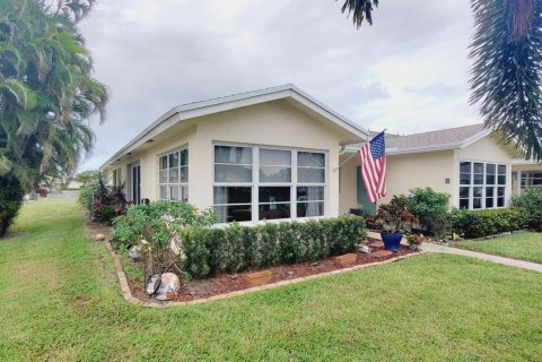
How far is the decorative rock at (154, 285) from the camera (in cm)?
537.5
